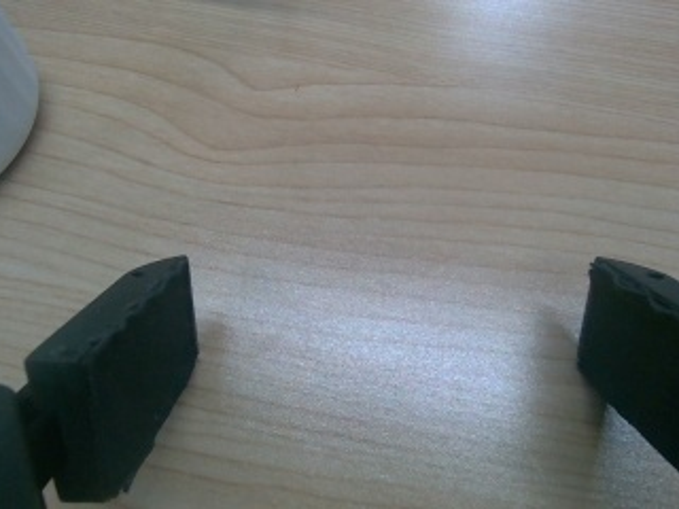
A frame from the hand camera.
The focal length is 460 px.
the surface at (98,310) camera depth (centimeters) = 7
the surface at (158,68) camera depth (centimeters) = 14
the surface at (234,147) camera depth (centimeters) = 13
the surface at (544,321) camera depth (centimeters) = 11
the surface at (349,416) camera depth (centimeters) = 10
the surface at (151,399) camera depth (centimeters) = 7
